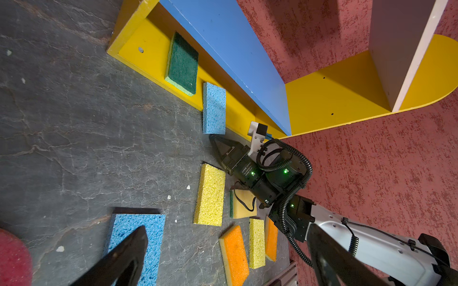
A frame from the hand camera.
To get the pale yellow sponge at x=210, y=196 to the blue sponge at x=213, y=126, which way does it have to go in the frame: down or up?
up

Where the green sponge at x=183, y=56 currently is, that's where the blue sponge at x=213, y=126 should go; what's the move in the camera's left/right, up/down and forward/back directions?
left: 6.2 cm, up: 14.1 cm, back: 5.6 cm

